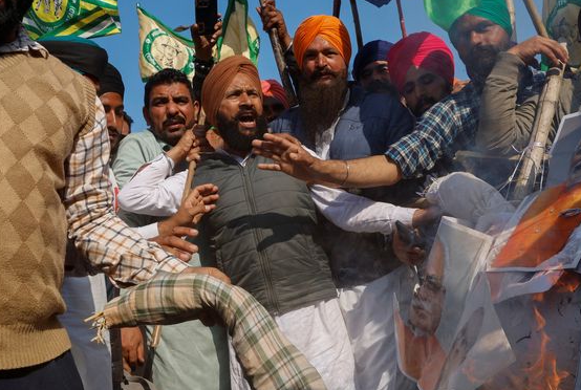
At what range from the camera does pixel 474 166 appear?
10.0 feet

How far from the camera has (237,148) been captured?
353cm

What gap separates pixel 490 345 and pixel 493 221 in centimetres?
52

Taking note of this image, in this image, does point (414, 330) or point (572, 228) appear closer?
point (572, 228)

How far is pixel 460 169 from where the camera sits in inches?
123

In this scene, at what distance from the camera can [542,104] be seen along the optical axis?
2800 millimetres

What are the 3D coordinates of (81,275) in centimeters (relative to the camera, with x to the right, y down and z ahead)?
(-77, 30, 250)

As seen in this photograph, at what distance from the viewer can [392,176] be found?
3089 mm

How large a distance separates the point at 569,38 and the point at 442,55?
655mm

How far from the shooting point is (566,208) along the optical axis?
2251 millimetres

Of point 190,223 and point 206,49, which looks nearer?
point 190,223

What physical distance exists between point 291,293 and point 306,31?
156cm

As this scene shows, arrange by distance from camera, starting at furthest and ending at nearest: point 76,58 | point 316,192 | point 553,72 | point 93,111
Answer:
point 76,58, point 316,192, point 553,72, point 93,111

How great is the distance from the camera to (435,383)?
2.61m

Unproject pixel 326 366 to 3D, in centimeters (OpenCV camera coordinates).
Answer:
(17, 81, 318)

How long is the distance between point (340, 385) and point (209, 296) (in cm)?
160

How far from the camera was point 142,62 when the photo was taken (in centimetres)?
595

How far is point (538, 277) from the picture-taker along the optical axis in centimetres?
219

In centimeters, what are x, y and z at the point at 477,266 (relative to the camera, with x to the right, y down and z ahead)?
(70, 27, 248)

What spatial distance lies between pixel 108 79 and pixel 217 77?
4.38 ft

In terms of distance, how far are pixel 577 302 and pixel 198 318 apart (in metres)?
1.18

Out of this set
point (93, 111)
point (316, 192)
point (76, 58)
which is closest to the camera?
point (93, 111)
